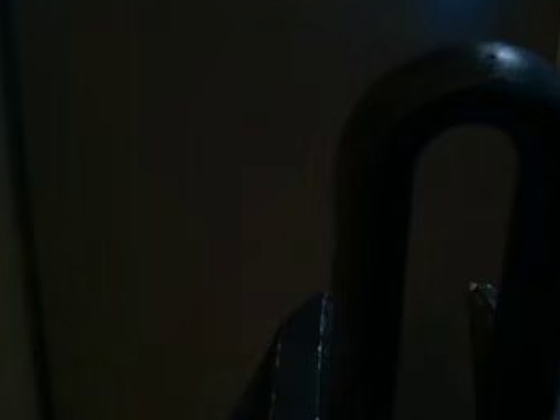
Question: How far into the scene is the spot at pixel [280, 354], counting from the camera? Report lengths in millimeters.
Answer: The camera is 80 millimeters from the spot at pixel [280, 354].

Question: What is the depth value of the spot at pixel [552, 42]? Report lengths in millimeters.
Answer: Around 513 millimeters.

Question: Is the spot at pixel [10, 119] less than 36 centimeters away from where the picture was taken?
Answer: nope

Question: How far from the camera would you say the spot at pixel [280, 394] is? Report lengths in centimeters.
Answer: I'd estimate 7.4 centimeters.

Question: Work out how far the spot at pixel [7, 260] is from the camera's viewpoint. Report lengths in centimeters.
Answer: About 63.8 centimeters.

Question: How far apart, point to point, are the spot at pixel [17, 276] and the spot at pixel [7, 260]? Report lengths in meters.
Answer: Roughly 0.024 meters in a straight line.

